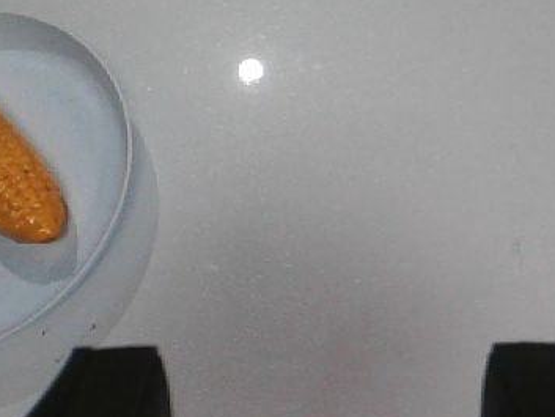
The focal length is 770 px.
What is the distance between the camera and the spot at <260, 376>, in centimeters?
approximately 35.0cm
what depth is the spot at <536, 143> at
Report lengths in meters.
approximately 0.369m
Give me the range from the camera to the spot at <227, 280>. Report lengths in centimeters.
approximately 36.8cm
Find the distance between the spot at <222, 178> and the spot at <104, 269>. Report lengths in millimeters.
approximately 72mm
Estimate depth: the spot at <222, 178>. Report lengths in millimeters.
approximately 386mm
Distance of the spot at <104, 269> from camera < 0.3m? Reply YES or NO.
NO
